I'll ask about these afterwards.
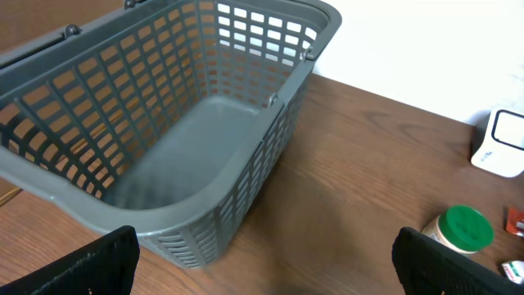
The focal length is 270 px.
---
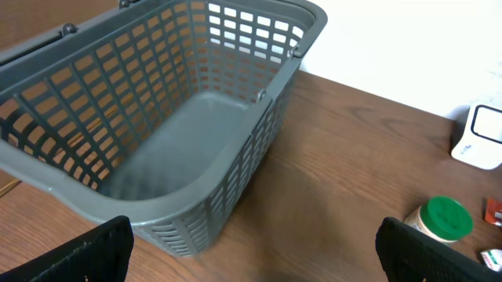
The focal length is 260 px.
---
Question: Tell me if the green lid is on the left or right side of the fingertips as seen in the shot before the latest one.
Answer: right

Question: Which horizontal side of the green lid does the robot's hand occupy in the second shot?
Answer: left

